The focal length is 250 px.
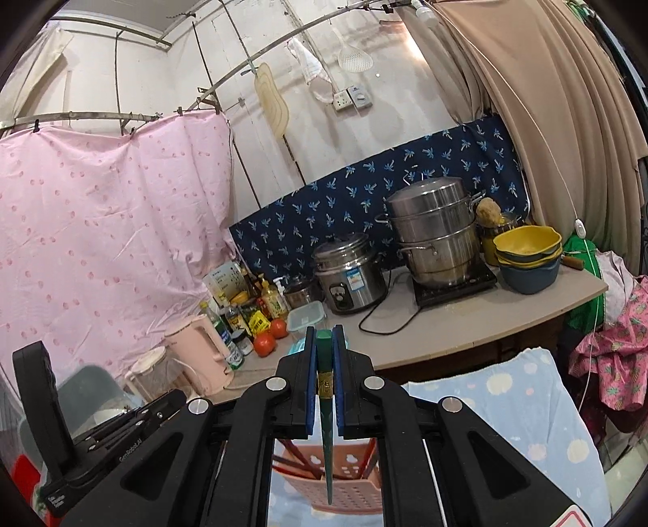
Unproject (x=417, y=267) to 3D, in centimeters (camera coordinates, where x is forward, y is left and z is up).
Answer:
(76.2, -29.1, 1.5)

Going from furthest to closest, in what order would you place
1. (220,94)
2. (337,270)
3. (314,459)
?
(220,94) > (337,270) > (314,459)

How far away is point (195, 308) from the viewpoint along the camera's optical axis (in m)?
0.964

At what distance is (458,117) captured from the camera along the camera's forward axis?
874 mm

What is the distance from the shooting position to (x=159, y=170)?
87.3 centimetres

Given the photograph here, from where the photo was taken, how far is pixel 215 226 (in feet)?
3.690

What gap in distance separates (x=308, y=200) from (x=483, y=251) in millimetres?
772

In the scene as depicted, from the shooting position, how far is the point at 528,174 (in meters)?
0.691

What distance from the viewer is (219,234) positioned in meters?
1.162

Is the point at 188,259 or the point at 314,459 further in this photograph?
the point at 188,259

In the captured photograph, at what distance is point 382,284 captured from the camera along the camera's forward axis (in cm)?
94.2

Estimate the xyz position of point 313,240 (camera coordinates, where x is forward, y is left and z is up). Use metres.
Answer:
(1.179, 0.059, 0.152)

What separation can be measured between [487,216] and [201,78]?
167.0cm

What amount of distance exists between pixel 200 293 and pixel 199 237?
0.258 metres

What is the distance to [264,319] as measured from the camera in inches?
41.04

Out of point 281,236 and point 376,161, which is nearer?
point 376,161

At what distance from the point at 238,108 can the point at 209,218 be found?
64.7 cm

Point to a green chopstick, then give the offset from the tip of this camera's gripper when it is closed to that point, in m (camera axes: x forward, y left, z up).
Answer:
[325,405], offset (-0.022, 0.001, -0.027)
